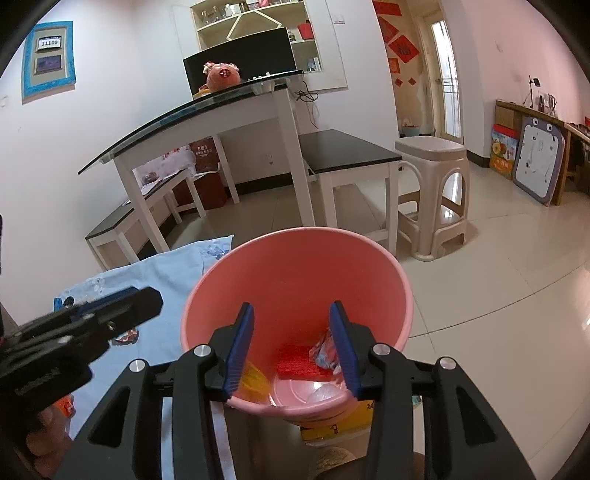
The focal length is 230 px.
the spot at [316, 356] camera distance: 336 mm.
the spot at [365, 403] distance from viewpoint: 287 mm.
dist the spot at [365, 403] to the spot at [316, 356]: 116 mm.
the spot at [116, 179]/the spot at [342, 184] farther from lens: The spot at [116, 179].
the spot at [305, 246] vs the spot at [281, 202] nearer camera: The spot at [305, 246].
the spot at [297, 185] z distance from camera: 659 mm.
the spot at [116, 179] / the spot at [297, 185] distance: 1284 mm.
